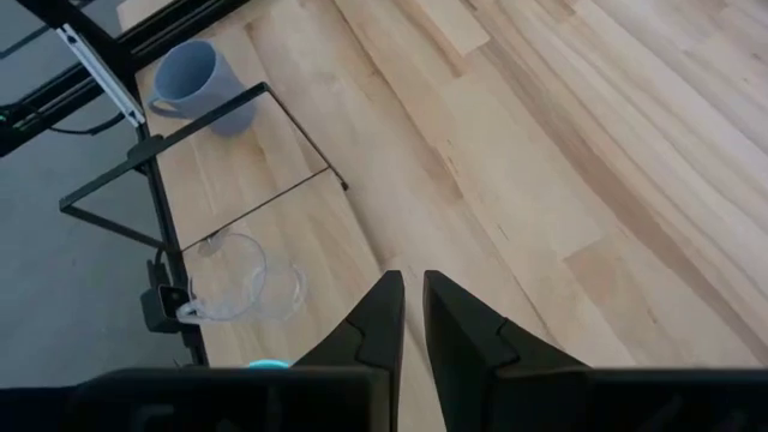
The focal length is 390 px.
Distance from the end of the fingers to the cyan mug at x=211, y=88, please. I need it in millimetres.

442 millimetres.

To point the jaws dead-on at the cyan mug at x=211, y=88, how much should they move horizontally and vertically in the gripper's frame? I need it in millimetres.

Left 213 millimetres, up 38 millimetres.

